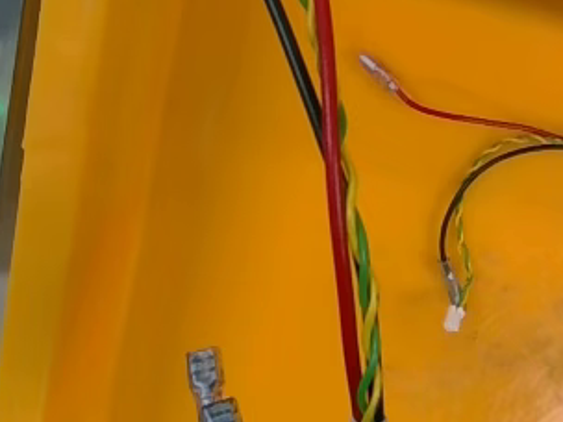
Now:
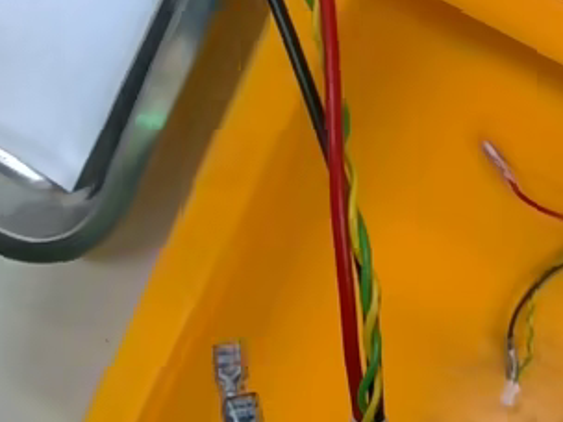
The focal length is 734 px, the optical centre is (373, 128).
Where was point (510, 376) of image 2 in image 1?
[453, 302]
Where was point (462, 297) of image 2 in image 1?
[383, 228]
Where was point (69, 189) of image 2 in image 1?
out of view
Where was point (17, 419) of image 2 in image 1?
out of view
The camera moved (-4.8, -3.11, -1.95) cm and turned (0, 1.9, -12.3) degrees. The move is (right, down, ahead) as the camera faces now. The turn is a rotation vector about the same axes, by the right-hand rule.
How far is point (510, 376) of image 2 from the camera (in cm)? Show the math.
Match in image 1: (453, 302)
Lens distortion: small
Without the rotation = (453, 302) rotated by (0, -1.9, 12.3) degrees = (390, 312)
Shift in x = 390 - 510 = -120 px
Pixels from centre = 390 - 373 = 17 px
Depth = (focal length * move right - pixels from centre * move ahead) / shift = (734 * (-4.8) - 17 * (-1.95)) / (-120) = (-3523.2 - (-33.15)) / (-120) = -3490.05 / (-120) = 29.1 cm
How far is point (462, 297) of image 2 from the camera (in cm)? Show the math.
Match in image 1: (383, 228)
Lens distortion: small
Without the rotation = (383, 228) rotated by (0, -1.9, 12.3) degrees = (337, 225)
Shift in x = 337 - 462 = -125 px
Pixels from centre = 337 - 373 = -36 px
Depth = (focal length * move right - pixels from centre * move ahead) / shift = (734 * (-4.8) - (-36) * (-1.95)) / (-125) = (-3523.2 - 70.2) / (-125) = -3593.4 / (-125) = 28.7 cm
